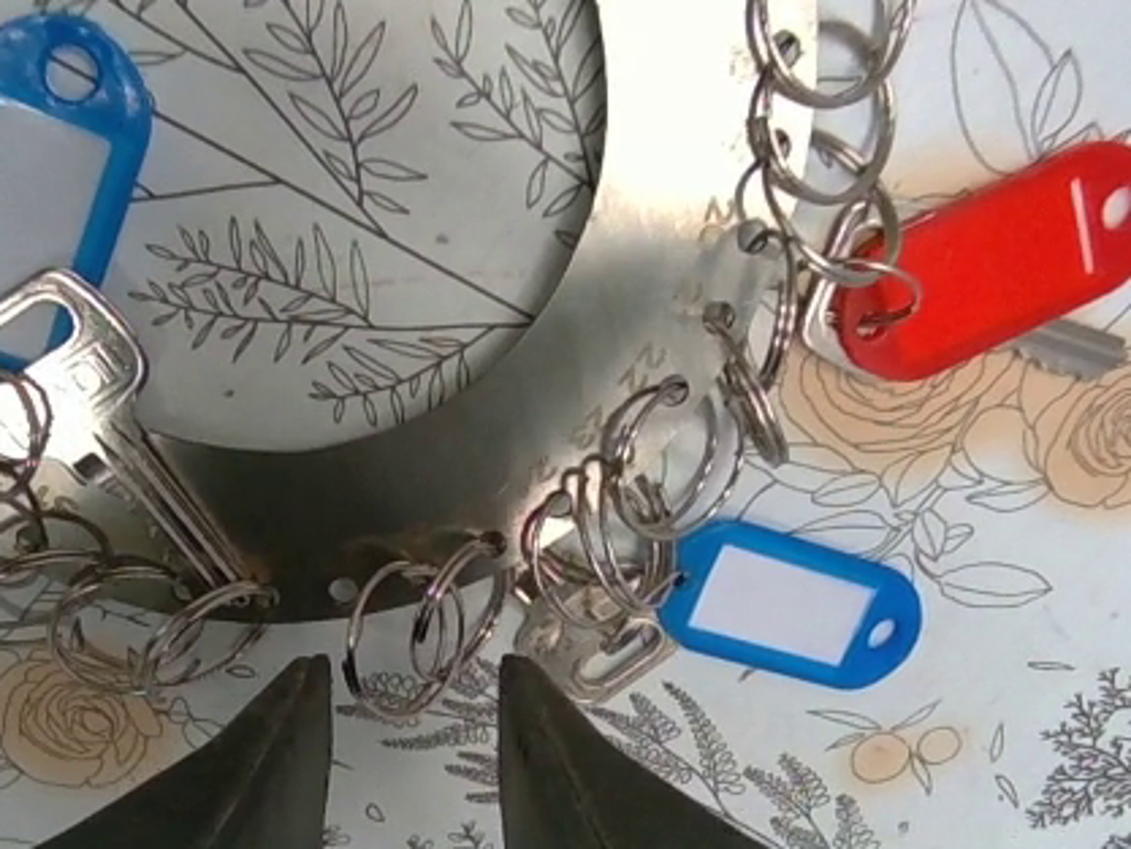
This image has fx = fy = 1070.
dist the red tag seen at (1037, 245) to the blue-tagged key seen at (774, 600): 6.3 cm.
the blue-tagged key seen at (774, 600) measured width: 2.2 cm.
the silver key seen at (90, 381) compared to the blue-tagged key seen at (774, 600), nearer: The silver key.
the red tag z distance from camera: 14.9 cm.
